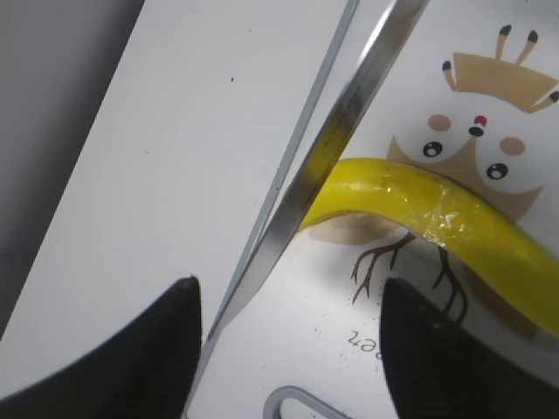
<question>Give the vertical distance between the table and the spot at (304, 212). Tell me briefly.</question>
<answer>The spot at (304, 212) is 19 mm above the table.</answer>
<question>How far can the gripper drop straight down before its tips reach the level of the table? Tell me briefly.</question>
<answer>To bring its tips level with the table, the hand must descend 163 mm.</answer>
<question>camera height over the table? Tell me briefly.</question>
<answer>The camera is 280 mm above the table.</answer>
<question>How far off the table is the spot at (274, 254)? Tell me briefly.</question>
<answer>Measured up from the table, the spot at (274, 254) is at 0 mm.</answer>
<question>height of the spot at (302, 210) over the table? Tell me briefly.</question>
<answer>Relative to the table, the height of the spot at (302, 210) is 16 mm.</answer>
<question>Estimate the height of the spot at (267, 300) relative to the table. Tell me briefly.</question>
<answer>Relative to the table, the height of the spot at (267, 300) is 0 mm.</answer>
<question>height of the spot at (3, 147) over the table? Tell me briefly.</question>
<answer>Measured up from the table, the spot at (3, 147) is at 28 mm.</answer>
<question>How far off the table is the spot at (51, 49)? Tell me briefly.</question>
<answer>The spot at (51, 49) is 24 mm above the table.</answer>
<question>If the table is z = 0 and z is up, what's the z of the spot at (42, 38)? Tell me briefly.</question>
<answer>Measured up from the table, the spot at (42, 38) is at 33 mm.</answer>
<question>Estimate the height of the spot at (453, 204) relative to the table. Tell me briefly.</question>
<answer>The spot at (453, 204) is 35 mm above the table.</answer>
